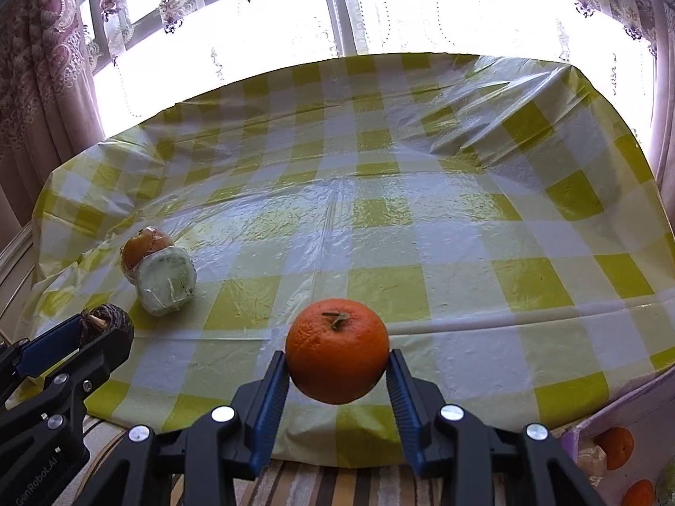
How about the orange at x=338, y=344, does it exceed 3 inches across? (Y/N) N
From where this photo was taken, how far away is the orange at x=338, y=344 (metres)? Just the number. 0.103
